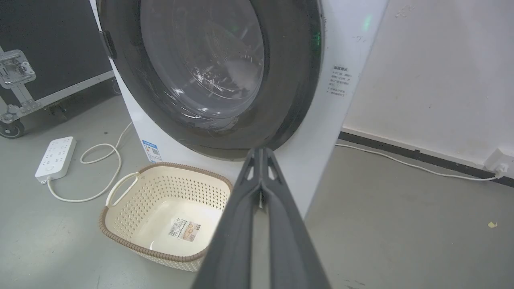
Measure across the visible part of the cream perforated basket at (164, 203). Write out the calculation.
Real span ≈ 25.5 cm
Endpoints: (143, 256), (181, 165)
Apparent span = √((181 − 143)² + (256 − 165)²) = 99 px
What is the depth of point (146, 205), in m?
0.601
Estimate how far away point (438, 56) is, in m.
0.630
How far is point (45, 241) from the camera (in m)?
0.540
